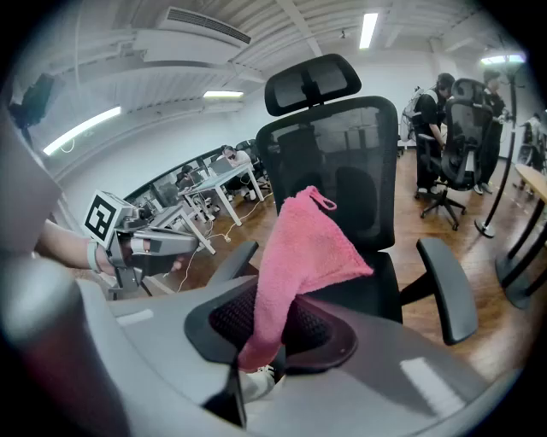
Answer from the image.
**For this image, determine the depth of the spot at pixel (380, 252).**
38.3 centimetres

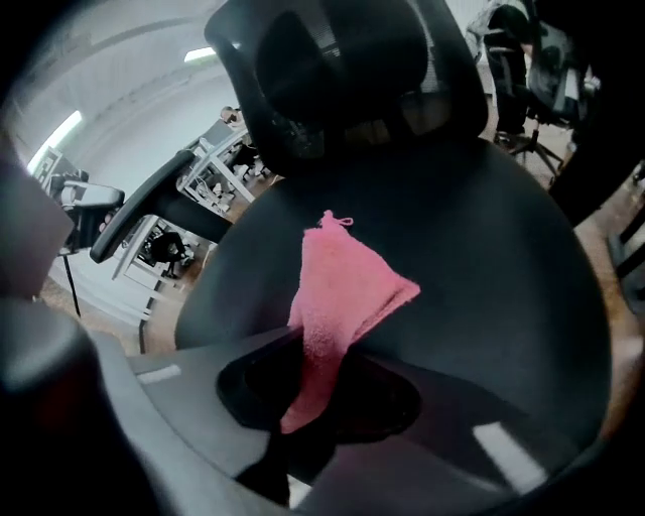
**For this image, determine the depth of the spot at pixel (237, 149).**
159.9 centimetres

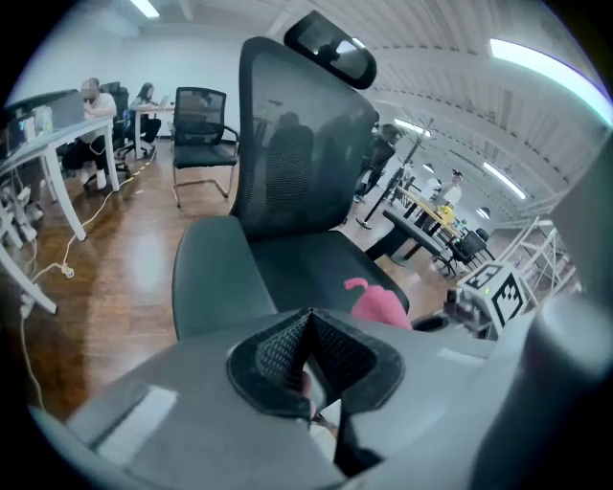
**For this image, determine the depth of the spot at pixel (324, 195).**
41.3 centimetres

